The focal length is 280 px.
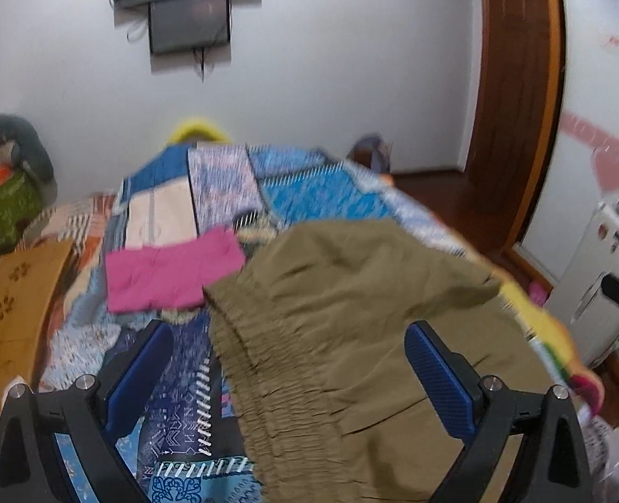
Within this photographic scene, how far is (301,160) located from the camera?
767 mm

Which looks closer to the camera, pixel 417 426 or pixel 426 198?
pixel 417 426

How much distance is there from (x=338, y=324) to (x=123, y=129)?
1490 millimetres

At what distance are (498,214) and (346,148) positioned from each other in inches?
51.68

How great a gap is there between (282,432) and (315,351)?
0.09 metres

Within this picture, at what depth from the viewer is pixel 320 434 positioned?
18.4cm

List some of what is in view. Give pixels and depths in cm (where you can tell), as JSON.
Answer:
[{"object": "patchwork bedspread", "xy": [310, 186], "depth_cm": 66.8}, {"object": "folded pink garment", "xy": [172, 273], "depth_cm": 46.4}, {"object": "wooden lap table", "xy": [12, 315]}]

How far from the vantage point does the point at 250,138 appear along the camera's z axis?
1.47 meters

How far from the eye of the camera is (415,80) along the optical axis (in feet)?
5.24

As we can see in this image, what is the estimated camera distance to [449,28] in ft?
4.58

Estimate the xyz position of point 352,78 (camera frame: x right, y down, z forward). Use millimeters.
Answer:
(276, -1033, 1454)

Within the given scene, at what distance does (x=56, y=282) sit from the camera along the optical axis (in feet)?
1.46

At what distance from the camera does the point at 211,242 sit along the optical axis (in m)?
0.52

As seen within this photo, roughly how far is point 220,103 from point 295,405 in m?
1.48

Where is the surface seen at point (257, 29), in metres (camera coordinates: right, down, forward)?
(-0.243, -1.147, 1.106)

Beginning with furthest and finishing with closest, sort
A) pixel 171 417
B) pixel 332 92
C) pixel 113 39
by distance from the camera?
1. pixel 332 92
2. pixel 113 39
3. pixel 171 417

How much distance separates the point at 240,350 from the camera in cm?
25.7

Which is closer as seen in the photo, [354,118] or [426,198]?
[354,118]
